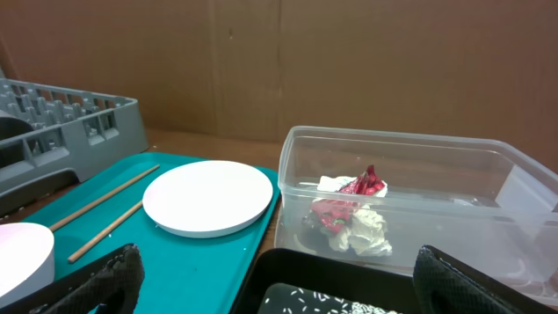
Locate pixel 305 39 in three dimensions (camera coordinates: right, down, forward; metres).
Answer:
(0.050, -0.224, 0.540)

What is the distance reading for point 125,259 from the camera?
85mm

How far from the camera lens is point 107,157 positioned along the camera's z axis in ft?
1.700

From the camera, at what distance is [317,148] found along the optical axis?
44.7 cm

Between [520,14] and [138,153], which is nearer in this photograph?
[520,14]

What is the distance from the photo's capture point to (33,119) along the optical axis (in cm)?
66.3

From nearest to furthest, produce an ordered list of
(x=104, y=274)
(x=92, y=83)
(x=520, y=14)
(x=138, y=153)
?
(x=104, y=274) < (x=520, y=14) < (x=138, y=153) < (x=92, y=83)

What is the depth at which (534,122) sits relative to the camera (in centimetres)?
51.0

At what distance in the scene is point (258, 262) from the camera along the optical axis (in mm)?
282

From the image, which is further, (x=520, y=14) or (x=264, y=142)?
(x=264, y=142)

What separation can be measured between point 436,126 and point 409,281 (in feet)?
1.264

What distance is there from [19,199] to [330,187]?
449 mm

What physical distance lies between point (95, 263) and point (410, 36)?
0.561 m

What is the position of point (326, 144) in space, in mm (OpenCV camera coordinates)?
(73, -19, 443)

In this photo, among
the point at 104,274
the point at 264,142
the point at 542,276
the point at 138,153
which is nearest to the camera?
the point at 104,274

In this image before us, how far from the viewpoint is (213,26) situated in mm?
569

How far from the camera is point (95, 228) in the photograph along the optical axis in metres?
0.368

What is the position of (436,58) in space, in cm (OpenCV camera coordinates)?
(27.9, -17.5, 50.3)

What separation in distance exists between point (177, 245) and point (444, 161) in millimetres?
396

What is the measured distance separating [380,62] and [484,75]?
0.179 metres

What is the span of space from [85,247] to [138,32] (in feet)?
1.579

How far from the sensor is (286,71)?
1.890 ft

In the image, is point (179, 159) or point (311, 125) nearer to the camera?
point (179, 159)
